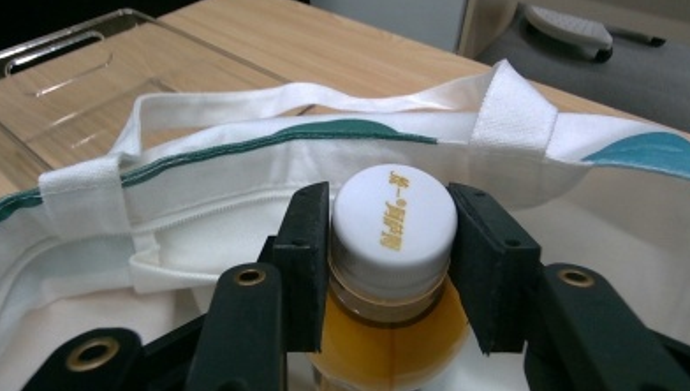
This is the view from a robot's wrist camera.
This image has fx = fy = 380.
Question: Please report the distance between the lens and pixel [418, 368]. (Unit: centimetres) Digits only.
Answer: 10

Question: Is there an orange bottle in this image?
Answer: yes

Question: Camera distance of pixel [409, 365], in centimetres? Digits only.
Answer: 9

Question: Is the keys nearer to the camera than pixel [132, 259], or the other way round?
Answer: not in the image

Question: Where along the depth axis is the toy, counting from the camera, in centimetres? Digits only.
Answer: not in frame

